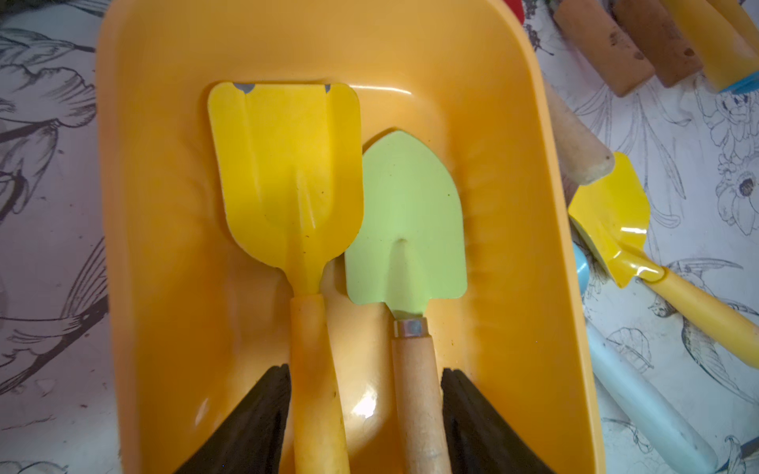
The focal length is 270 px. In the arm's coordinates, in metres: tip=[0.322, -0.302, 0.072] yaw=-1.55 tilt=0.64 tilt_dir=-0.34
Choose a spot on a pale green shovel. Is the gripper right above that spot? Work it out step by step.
Pale green shovel: at (404, 255)
Where the gripper would land: (343, 344)
Error right in the picture ≈ 0.034 m
Error up in the picture ≈ 0.044 m
Picture right, in the arm's axes = (cos(yaw), sin(yaw)) = (cos(-1.55), sin(-1.55)) = (0.021, -1.000)
Picture up, in the arm's axes = (-sin(yaw), cos(yaw)) = (1.000, 0.021)
Move = error right · picture right + error up · picture up = 0.034 · (0.021, -1.000) + 0.044 · (1.000, 0.021) = (0.045, -0.033) m
Target = tip + move = (0.322, -0.302) + (0.045, -0.033) = (0.367, -0.335) m
Distance to move = √(0.045² + (-0.033)²) = 0.056 m
Lined up (within 0.02 m)? 0.056 ≥ 0.02, so no
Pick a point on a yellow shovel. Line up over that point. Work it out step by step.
Yellow shovel: at (610, 211)
Where the gripper would land: (343, 344)
Error right in the picture ≈ 0.190 m
Error up in the picture ≈ 0.075 m
Picture right, in the arm's axes = (cos(yaw), sin(yaw)) = (cos(-1.55), sin(-1.55)) = (0.021, -1.000)
Picture up, in the arm's axes = (-sin(yaw), cos(yaw)) = (1.000, 0.021)
Move = error right · picture right + error up · picture up = 0.190 · (0.021, -1.000) + 0.075 · (1.000, 0.021) = (0.079, -0.188) m
Target = tip + move = (0.322, -0.302) + (0.079, -0.188) = (0.401, -0.490) m
Distance to move = √(0.079² + (-0.188)²) = 0.204 m
Already lined up (within 0.02 m)? 0.204 ≥ 0.02, so no
